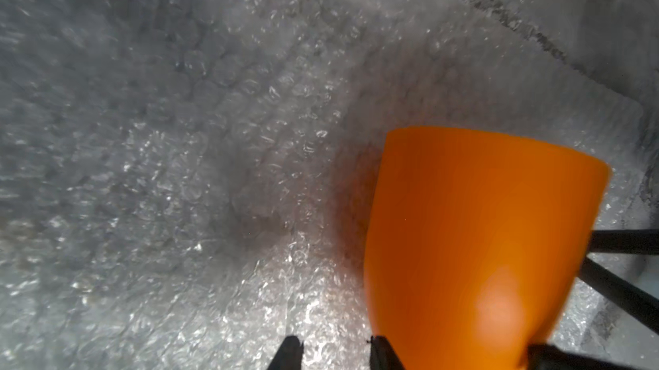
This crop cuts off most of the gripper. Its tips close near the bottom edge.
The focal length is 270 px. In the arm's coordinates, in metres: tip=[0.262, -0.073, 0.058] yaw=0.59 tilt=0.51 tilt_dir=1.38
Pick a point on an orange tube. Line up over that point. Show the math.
Orange tube: pixel (485, 203)
Where the gripper would land: (304, 295)
Error right in the image ≈ 0.045 m
Error up in the image ≈ 0.051 m
Image right, in the arm's axes = (cos(yaw), sin(yaw)) = (cos(0.59), sin(0.59)) = (0.831, 0.556)
Image up, in the arm's axes = (-sin(yaw), cos(yaw)) = (-0.556, 0.831)
Move = error right × image right + error up × image up = 0.045 × (0.831, 0.556) + 0.051 × (-0.556, 0.831) = (0.009, 0.067) m
New position = tip + move = (0.262, -0.073) + (0.009, 0.067) = (0.271, -0.006) m
Distance to move = √(0.009² + 0.067²) = 0.068 m
Lined up before the move (within 0.02 m)? 0.068 ≥ 0.02, so no
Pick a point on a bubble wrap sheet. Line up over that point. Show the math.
Bubble wrap sheet: pixel (180, 113)
Where the gripper would land: (304, 295)
Error right in the image ≈ -0.051 m
Error up in the image ≈ 0.085 m
Image right, in the arm's axes = (cos(yaw), sin(yaw)) = (cos(0.59), sin(0.59)) = (0.831, 0.556)
Image up, in the arm's axes = (-sin(yaw), cos(yaw)) = (-0.556, 0.831)
Move = error right × image right + error up × image up = -0.051 × (0.831, 0.556) + 0.085 × (-0.556, 0.831) = (-0.090, 0.042) m
New position = tip + move = (0.262, -0.073) + (-0.090, 0.042) = (0.172, -0.031) m
Distance to move = √((-0.090)² + 0.042²) = 0.099 m
Lined up before the move (within 0.02 m)? 0.099 ≥ 0.02, so no
